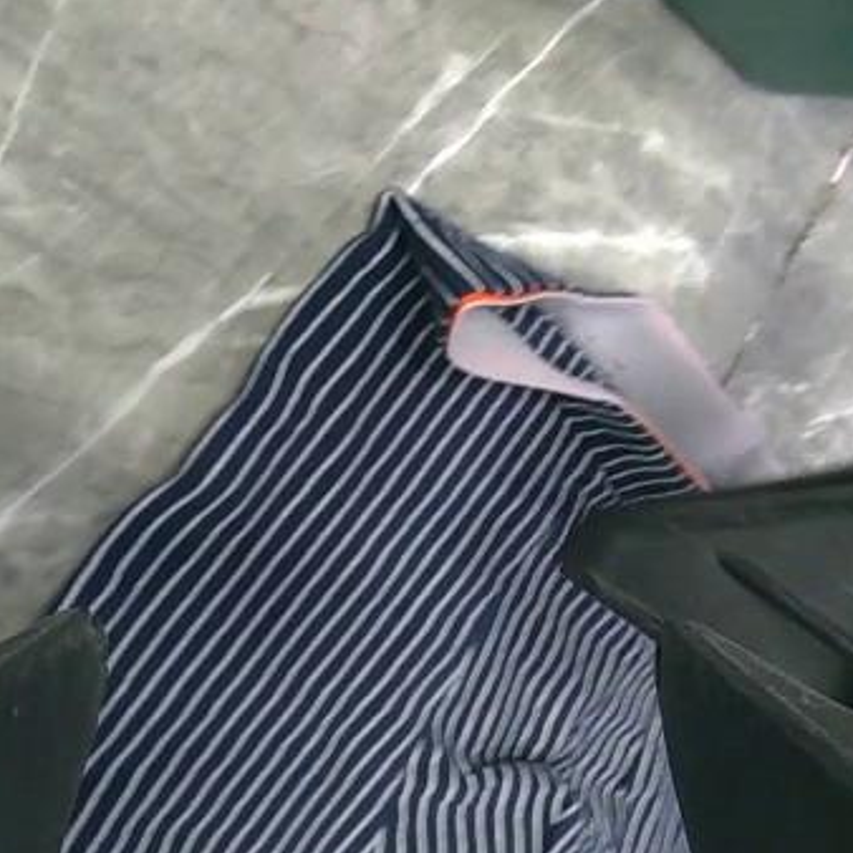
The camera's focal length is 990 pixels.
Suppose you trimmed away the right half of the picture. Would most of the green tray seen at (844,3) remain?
no
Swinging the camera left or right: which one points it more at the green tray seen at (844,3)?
right
